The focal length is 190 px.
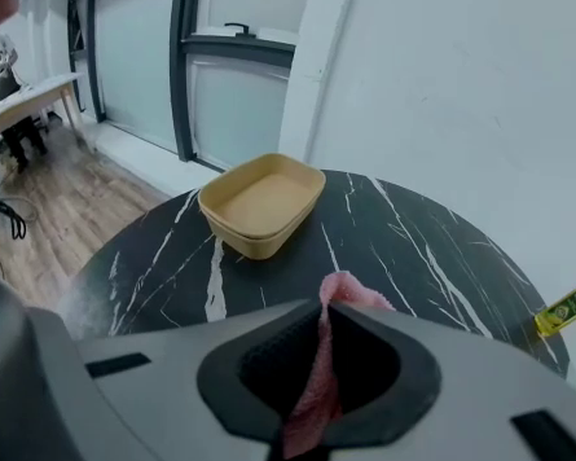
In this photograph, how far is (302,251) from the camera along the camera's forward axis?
0.26 metres

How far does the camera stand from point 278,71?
0.77m

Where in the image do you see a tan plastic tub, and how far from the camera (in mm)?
(260, 200), 299 mm

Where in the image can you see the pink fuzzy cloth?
[313,378]

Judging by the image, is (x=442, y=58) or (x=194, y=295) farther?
(x=442, y=58)

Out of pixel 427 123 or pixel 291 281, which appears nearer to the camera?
pixel 291 281

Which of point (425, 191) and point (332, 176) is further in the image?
point (425, 191)

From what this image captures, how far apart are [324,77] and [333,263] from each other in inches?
21.77

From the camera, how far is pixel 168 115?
4.105 feet

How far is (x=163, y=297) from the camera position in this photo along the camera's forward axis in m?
0.20

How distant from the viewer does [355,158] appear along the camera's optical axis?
63.3cm

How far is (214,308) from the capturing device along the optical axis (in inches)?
7.99

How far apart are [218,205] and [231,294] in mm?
120

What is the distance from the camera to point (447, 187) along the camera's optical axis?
528 millimetres

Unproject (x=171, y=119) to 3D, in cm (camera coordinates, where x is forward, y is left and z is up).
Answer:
(126.3, 90.5, 78.3)

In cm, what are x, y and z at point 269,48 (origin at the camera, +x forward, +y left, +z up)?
(68.3, 12.4, 81.7)

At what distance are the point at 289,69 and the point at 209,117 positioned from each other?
66.7 centimetres

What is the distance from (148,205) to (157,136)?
0.70 m

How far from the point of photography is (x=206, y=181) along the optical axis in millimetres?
1300
